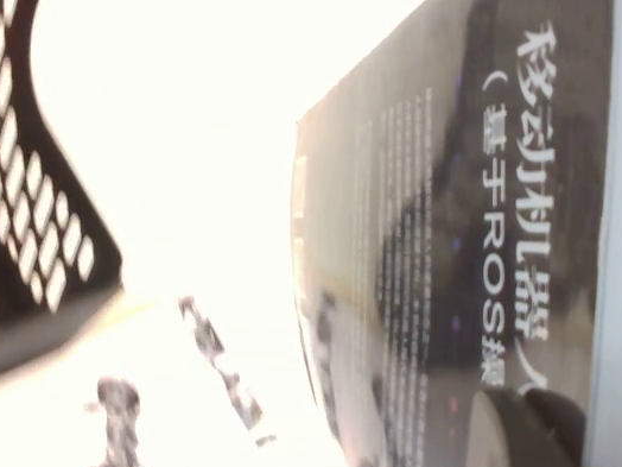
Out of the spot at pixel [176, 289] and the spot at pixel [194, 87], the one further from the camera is the spot at pixel [194, 87].
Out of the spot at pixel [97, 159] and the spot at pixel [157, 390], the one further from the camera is the spot at pixel [97, 159].
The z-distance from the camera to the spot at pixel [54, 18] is 609 millimetres.
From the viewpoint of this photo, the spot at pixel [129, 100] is 659 millimetres away.
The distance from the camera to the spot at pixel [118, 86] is 660 millimetres.
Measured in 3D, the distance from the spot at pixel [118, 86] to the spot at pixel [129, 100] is 17 millimetres.
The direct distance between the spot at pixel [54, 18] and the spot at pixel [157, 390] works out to 334 millimetres.
